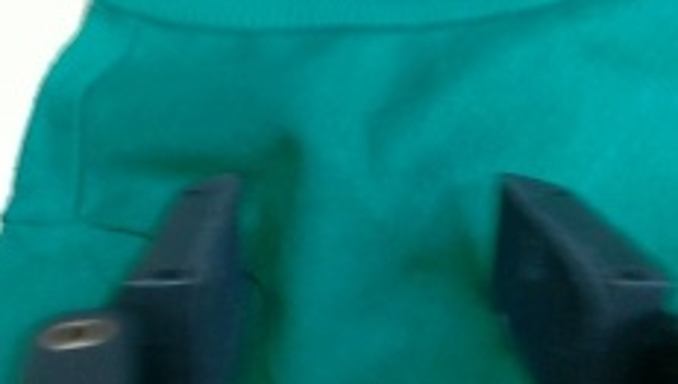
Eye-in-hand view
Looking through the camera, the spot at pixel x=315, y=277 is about 107 millimeters away.
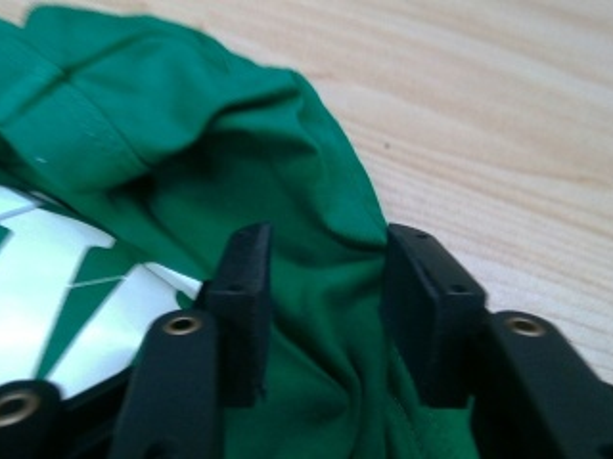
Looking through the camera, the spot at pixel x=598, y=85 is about 182 millimeters away.
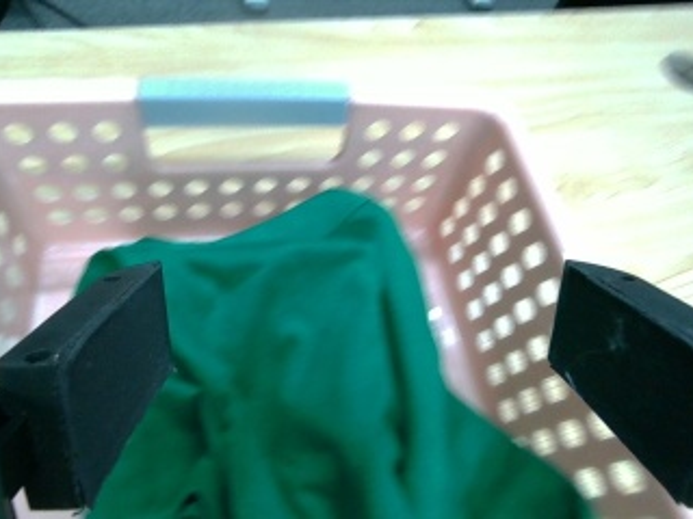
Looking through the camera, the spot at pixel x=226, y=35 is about 317 millimeters away.
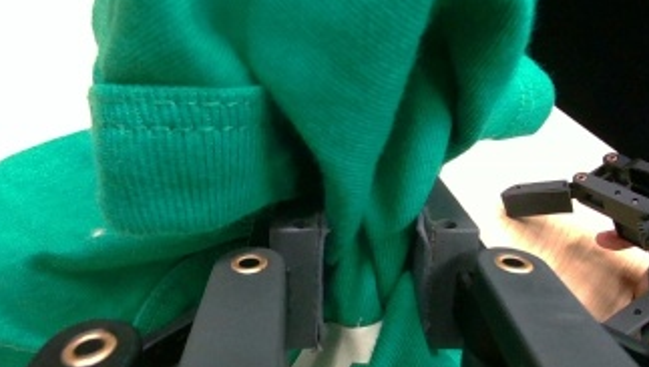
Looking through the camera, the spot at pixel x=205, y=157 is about 72 millimeters away.
